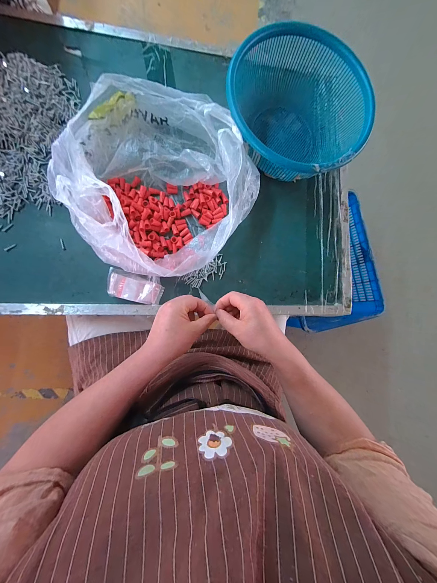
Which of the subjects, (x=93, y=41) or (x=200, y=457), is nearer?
(x=200, y=457)

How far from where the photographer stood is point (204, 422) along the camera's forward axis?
240mm

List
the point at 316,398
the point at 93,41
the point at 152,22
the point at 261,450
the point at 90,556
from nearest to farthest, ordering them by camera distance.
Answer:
the point at 90,556, the point at 261,450, the point at 316,398, the point at 93,41, the point at 152,22

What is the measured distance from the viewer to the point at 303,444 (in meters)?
0.232

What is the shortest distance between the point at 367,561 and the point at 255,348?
20.4 cm

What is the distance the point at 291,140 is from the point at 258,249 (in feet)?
0.912

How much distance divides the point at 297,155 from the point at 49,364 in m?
1.405

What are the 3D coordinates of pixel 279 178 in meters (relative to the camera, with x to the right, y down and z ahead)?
(0.132, -0.245, 0.479)

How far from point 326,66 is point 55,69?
0.544 m

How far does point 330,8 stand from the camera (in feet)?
4.810

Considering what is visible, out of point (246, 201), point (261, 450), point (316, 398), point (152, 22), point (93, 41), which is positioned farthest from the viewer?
point (152, 22)

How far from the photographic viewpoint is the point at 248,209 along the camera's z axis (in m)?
0.440

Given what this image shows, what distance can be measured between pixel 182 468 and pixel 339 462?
205 millimetres

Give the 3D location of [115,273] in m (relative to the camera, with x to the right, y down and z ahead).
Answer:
(-0.196, -0.034, 0.422)

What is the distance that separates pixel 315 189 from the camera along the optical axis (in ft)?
1.709

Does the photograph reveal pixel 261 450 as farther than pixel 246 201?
No

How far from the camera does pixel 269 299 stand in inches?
19.35

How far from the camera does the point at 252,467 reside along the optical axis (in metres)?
0.179

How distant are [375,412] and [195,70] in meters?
1.835

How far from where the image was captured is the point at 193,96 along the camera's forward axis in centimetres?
41.0

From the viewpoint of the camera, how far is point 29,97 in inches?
16.28

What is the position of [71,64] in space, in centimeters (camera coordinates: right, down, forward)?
(-30.3, -46.6, 45.5)

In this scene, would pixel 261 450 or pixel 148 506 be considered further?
pixel 261 450
